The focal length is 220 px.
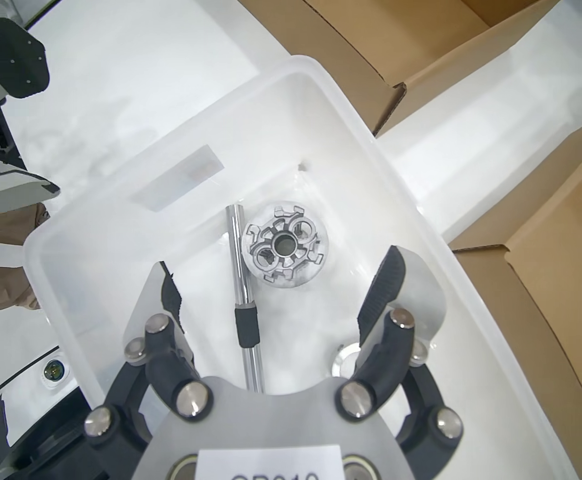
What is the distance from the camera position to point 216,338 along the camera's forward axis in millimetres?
202

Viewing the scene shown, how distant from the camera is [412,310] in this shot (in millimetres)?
79

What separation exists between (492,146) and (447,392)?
0.236 m

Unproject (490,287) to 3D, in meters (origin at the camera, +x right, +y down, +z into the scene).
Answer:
(0.141, 0.033, 0.140)

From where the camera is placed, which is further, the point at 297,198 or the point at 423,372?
the point at 297,198

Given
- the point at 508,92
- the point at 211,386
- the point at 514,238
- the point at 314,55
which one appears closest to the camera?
the point at 211,386

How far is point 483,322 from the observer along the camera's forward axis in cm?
11.4

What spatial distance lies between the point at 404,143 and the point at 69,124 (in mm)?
364

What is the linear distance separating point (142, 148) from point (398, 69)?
27.7 centimetres

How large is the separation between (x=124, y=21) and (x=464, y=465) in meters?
0.603

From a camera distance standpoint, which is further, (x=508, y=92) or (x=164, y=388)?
(x=508, y=92)

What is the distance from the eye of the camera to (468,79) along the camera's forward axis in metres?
0.203

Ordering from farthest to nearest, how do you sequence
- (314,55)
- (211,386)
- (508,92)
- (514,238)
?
(508,92) > (314,55) > (514,238) > (211,386)

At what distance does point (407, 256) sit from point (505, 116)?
0.244m

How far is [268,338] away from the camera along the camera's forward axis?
7.85 inches

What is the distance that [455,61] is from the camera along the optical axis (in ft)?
0.460

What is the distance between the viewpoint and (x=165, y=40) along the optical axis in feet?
0.751

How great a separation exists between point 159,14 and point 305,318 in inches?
15.14

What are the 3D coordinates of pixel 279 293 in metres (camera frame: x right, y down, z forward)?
(-0.005, 0.052, 0.202)

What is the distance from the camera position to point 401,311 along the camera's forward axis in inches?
2.98

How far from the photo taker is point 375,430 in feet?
0.168

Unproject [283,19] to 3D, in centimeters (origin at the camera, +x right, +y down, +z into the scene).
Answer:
(-0.1, -18.9, 17.3)

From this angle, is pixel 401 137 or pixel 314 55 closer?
pixel 314 55
